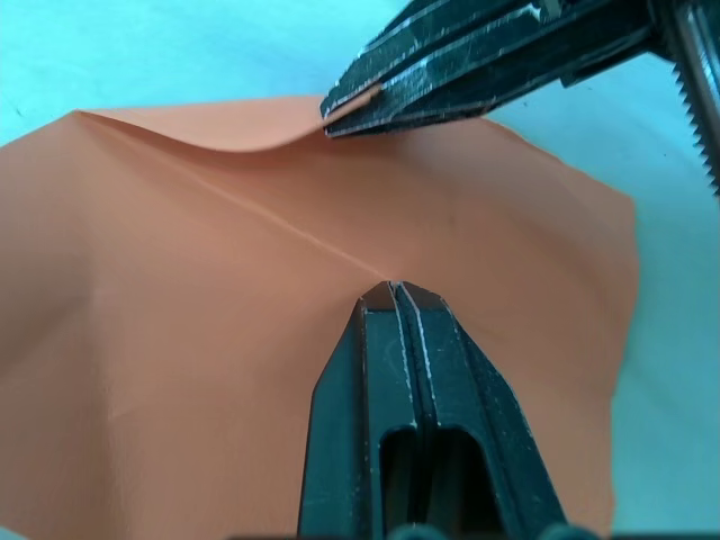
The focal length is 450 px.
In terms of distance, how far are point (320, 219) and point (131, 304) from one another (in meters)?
0.048

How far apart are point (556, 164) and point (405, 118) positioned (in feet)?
0.273

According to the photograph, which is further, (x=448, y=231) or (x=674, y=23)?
(x=448, y=231)

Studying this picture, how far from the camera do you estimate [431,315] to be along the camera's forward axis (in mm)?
72

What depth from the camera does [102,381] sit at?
80 mm

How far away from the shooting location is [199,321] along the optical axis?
9.2 centimetres

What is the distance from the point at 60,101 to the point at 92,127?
24 millimetres

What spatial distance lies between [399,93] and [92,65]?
0.092 metres

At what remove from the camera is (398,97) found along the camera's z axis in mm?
100

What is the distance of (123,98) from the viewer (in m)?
0.123

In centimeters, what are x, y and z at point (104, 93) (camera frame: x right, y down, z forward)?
(-7.2, -4.9, 12.3)

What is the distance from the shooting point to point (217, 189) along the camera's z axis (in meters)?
0.109

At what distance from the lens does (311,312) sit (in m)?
0.099

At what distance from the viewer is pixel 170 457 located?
7.8 centimetres

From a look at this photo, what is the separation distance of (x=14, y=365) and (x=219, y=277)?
0.131ft

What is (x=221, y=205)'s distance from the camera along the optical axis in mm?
107

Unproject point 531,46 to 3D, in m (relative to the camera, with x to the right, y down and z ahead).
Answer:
(0.035, -0.046, 0.090)

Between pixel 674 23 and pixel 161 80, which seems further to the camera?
pixel 161 80

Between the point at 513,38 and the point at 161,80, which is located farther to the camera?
the point at 161,80

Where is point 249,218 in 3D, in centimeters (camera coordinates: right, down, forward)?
(-2.7, -1.2, 10.8)
